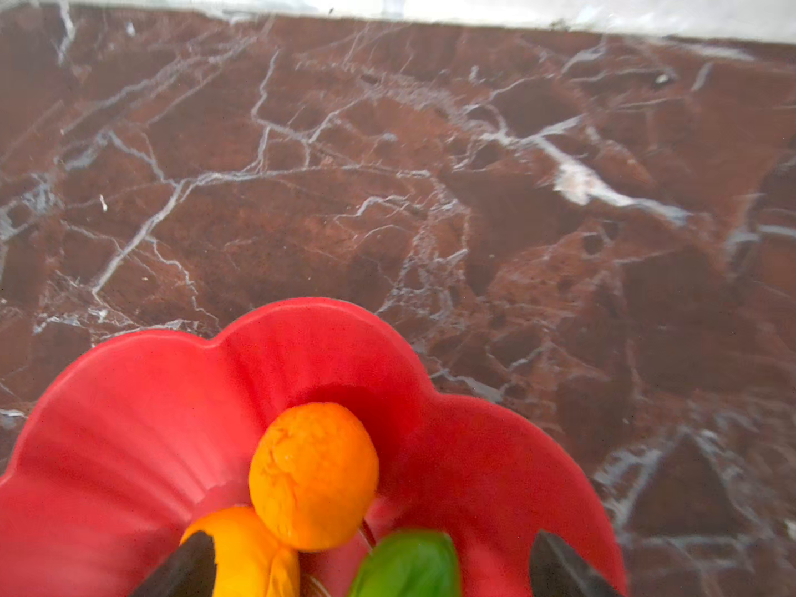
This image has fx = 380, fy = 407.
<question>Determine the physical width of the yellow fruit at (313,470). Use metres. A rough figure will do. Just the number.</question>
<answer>0.05</answer>
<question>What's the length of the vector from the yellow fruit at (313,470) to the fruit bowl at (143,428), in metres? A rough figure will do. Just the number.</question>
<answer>0.08</answer>
